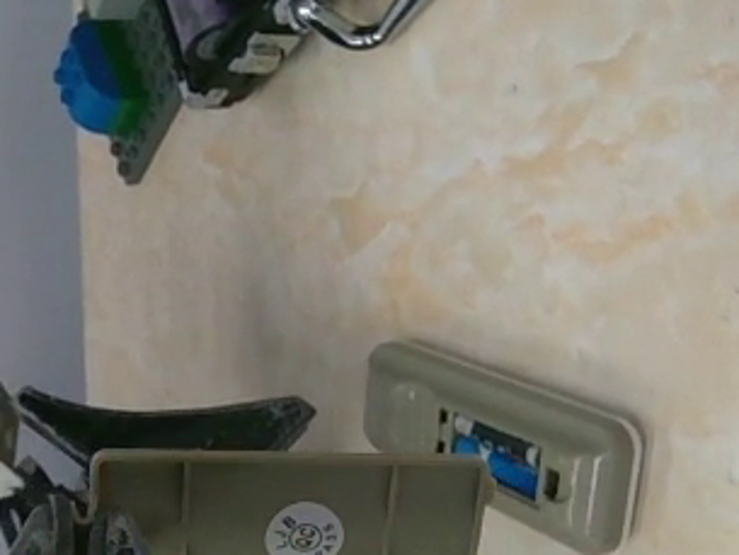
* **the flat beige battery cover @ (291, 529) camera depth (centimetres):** 15.2
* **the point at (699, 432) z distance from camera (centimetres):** 36.7
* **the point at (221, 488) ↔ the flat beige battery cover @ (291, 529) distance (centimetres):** 1.2
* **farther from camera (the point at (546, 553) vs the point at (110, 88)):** point at (110, 88)
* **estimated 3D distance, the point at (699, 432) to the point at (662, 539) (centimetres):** 4.1
